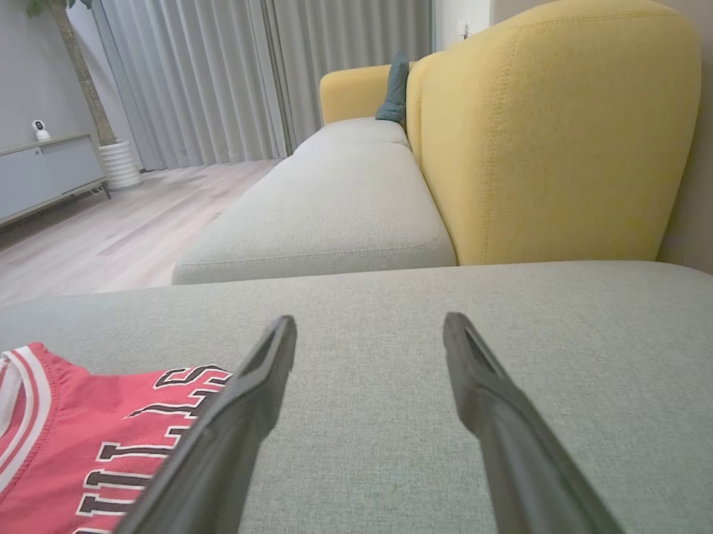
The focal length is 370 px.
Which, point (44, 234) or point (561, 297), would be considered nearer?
point (561, 297)

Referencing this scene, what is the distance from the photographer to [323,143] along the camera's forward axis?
174.2 centimetres

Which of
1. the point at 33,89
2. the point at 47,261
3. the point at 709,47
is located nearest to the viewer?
the point at 709,47

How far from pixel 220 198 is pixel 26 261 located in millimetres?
1121

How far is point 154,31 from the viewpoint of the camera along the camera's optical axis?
11.203 ft

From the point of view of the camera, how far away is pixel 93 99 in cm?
300.1

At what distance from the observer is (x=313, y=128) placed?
12.128 feet

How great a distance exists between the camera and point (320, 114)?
3.646 metres

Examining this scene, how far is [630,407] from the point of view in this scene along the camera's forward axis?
0.248 m

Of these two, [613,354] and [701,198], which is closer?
[613,354]

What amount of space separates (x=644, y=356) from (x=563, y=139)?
331 mm

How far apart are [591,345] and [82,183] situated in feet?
10.805

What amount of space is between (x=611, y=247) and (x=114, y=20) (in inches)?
173.47

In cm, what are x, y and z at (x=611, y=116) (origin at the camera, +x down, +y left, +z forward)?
(-20.1, -33.9, 48.6)

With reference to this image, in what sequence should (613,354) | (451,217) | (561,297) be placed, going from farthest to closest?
(451,217) > (561,297) > (613,354)

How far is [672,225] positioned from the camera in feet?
1.812

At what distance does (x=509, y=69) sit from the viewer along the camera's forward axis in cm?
50.4

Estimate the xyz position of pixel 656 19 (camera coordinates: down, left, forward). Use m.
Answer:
(-0.312, -0.376, 0.454)

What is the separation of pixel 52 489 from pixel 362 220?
61.0 centimetres

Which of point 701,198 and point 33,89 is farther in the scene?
point 33,89

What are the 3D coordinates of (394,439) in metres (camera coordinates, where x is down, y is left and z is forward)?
(0.120, -0.026, 0.245)

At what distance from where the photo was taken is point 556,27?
47.4 centimetres

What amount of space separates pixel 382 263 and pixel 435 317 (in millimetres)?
304
